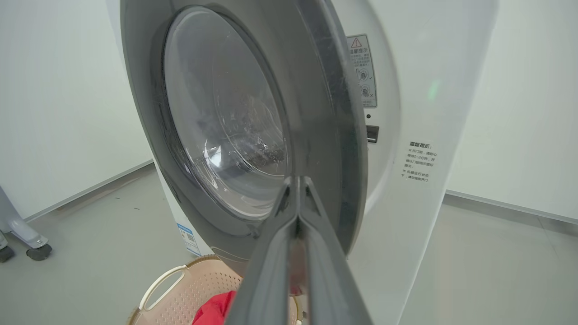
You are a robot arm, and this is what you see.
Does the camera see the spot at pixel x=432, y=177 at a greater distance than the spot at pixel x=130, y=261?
No

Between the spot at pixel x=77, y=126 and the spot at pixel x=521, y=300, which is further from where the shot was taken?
spot at pixel x=77, y=126

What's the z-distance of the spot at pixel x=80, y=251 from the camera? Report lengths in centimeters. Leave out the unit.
69.9

